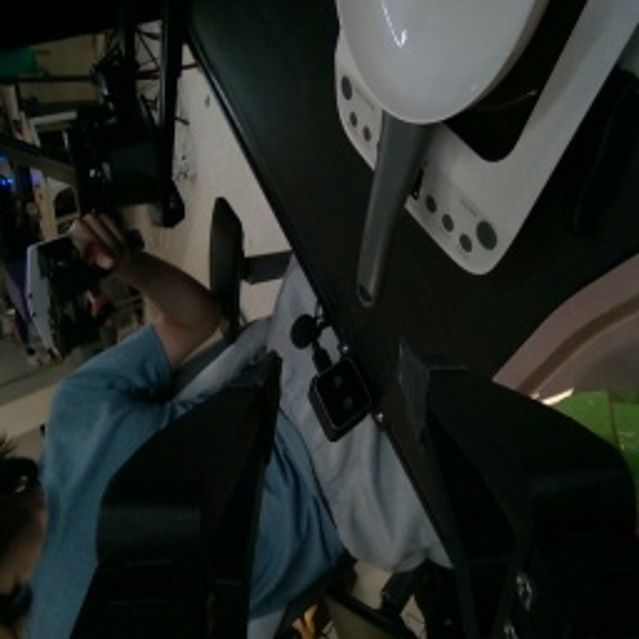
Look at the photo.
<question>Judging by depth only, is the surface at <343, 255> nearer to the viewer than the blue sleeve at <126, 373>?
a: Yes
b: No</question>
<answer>a</answer>
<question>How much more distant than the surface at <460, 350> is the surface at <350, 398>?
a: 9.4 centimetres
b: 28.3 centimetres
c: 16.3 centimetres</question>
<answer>a</answer>
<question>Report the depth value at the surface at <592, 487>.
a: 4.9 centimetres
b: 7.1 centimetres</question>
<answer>b</answer>
